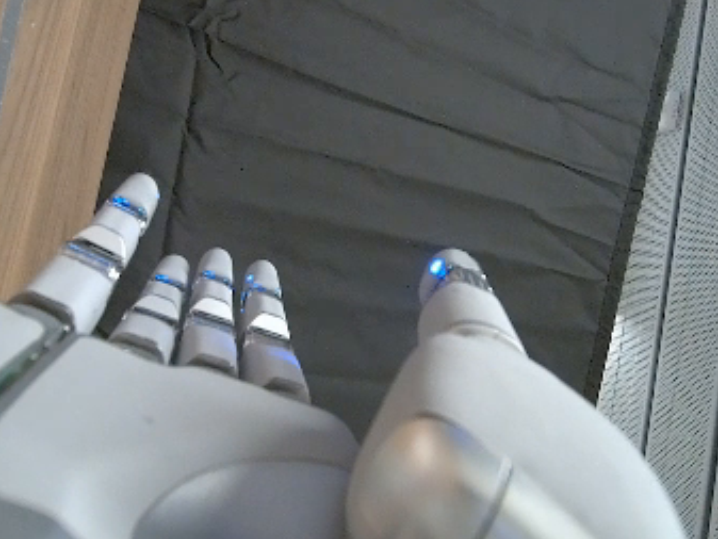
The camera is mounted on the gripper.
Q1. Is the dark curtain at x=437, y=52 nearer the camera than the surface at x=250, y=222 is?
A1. No.

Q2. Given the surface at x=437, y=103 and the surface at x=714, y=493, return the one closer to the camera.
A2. The surface at x=437, y=103.

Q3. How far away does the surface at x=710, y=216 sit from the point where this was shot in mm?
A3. Roughly 1513 mm.

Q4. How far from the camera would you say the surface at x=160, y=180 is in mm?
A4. Roughly 571 mm.

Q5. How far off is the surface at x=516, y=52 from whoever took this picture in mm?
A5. Roughly 781 mm.

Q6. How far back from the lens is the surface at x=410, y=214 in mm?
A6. Roughly 731 mm.

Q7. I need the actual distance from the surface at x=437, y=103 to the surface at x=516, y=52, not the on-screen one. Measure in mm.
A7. Roughly 163 mm.

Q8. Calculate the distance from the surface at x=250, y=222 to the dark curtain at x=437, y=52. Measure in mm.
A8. Roughly 376 mm.

